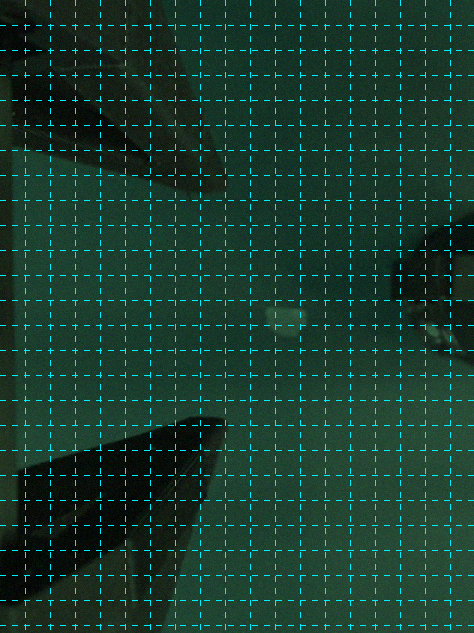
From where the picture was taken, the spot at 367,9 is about 11.9 inches away.
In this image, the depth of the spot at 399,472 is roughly 12.0 inches.
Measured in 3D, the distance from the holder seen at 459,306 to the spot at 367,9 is 5.6 inches.
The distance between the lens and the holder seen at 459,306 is 10.2 inches.
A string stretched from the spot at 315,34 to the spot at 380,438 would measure 7.1 inches.
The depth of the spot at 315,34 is 11.6 inches.
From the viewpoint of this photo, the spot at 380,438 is 11.9 inches away.
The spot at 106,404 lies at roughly 10.5 inches from the camera.
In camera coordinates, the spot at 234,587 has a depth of 11.1 inches.
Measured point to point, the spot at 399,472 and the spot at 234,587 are 3.5 inches apart.
